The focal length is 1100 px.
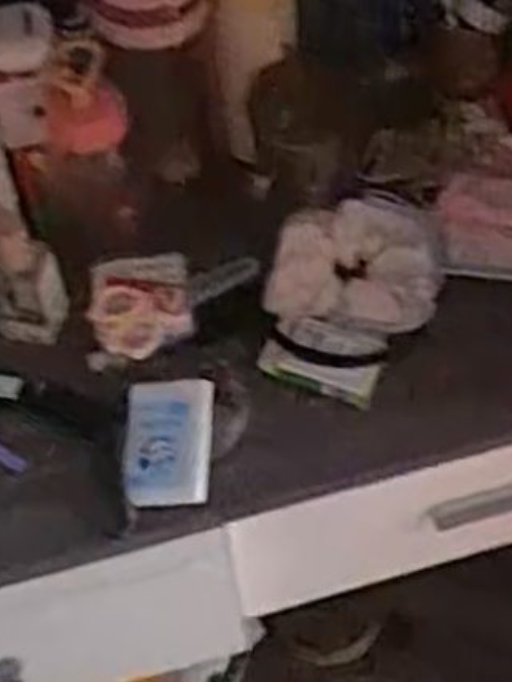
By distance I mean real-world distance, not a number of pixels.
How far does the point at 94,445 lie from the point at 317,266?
0.640 ft

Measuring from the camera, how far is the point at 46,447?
0.741 meters

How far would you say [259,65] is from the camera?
0.776m

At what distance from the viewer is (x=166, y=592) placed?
0.751m

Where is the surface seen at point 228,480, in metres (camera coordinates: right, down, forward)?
(-0.017, 0.090, 0.716)

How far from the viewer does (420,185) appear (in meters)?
0.842

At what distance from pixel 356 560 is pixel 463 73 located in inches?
14.84

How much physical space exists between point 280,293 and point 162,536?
18.8 centimetres

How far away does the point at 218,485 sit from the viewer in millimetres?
713

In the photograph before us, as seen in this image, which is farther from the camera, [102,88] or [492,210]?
[492,210]

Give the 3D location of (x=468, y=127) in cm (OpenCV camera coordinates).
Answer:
(16.5, -16.6, 84.6)

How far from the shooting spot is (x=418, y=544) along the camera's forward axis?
2.716 feet

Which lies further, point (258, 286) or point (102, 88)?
point (258, 286)

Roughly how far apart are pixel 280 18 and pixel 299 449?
0.967ft

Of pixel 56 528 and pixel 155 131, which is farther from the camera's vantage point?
pixel 155 131

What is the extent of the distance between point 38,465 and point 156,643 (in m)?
0.167

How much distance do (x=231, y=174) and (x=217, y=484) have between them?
0.730 ft

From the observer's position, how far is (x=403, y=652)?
4.329 ft

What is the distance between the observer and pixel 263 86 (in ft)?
2.508

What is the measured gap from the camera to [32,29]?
2.446 feet

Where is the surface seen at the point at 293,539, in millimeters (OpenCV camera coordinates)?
(27, 140, 777)
